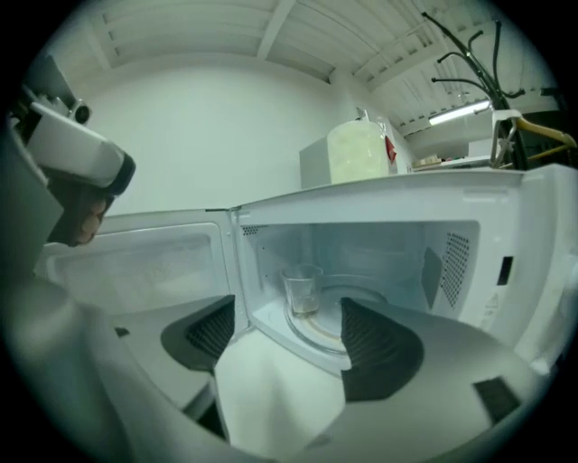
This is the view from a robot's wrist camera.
Question: Locate a round turntable and estimate the distance from the camera (centimeters).
Answer: (x=319, y=325), 20.3 cm

